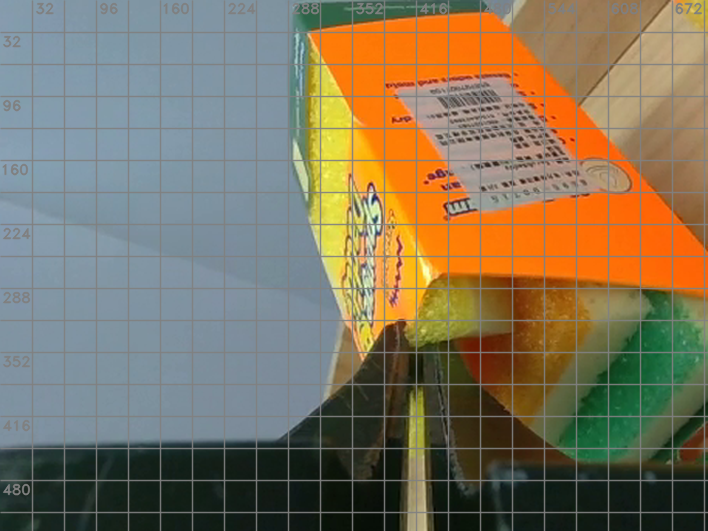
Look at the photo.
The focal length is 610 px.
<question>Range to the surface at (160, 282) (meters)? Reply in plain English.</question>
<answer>The camera's distance to the surface at (160, 282) comes out to 0.764 m.</answer>
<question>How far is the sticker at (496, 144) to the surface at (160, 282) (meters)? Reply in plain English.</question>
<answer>Measured point to point, the sticker at (496, 144) and the surface at (160, 282) are 0.677 m apart.</answer>
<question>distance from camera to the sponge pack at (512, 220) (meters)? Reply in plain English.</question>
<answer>In camera coordinates, the sponge pack at (512, 220) has a depth of 0.127 m.</answer>
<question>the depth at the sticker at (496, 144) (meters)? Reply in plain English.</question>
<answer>In this image, the depth of the sticker at (496, 144) is roughly 0.144 m.</answer>
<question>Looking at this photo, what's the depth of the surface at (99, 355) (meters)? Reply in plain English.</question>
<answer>Seen from the camera, the surface at (99, 355) lies at a depth of 0.705 m.</answer>
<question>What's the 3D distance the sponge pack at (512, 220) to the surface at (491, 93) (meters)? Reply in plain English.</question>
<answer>The surface at (491, 93) lies at a distance from the sponge pack at (512, 220) of about 0.047 m.</answer>
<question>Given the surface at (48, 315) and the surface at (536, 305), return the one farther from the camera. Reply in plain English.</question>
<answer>Of the surface at (48, 315) and the surface at (536, 305), the more distant from the viewpoint is the surface at (48, 315).</answer>
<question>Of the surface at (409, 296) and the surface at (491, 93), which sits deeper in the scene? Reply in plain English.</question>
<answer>Given the surface at (409, 296) and the surface at (491, 93), the farther one from the lens is the surface at (491, 93).</answer>
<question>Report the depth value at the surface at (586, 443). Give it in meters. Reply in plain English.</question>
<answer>The picture puts the surface at (586, 443) at a depth of 0.138 m.</answer>
